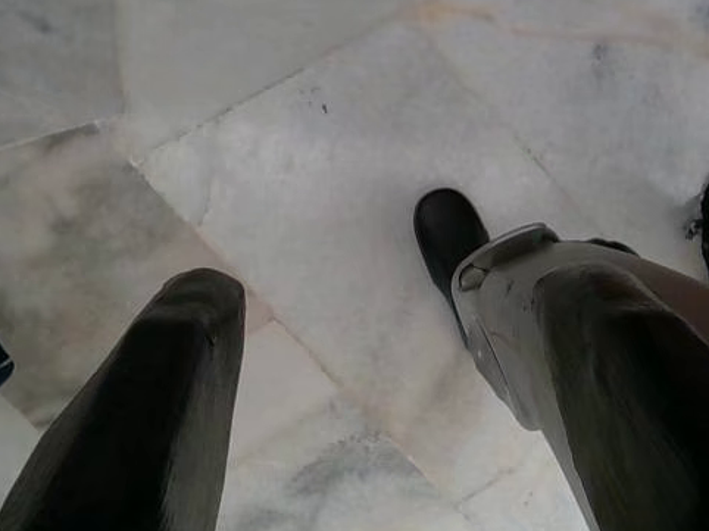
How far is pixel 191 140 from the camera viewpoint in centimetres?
64.1

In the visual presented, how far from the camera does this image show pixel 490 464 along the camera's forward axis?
0.67 m

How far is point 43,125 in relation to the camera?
2.130 feet

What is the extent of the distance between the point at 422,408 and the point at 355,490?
0.409 feet

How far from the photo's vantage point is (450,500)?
682 millimetres

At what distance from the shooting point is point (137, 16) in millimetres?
626

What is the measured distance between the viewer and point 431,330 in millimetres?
654

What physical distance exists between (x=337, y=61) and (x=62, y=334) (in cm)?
43.4

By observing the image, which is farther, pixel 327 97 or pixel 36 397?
pixel 36 397

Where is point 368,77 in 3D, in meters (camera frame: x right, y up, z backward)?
(0.015, 0.195, -0.622)

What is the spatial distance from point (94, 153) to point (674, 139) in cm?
61.5

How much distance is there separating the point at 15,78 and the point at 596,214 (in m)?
0.64

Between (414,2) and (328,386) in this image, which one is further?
(328,386)

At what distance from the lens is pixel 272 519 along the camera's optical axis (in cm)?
69.8

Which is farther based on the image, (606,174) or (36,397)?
(36,397)

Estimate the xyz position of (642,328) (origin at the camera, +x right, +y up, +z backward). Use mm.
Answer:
(36, -8, -76)

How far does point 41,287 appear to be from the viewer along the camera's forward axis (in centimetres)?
67.7

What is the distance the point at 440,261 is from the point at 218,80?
11.83 inches

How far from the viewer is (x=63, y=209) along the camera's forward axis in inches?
26.04

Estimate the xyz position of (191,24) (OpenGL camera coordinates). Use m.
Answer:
(-0.170, 0.253, -0.624)

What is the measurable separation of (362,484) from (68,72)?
1.830ft
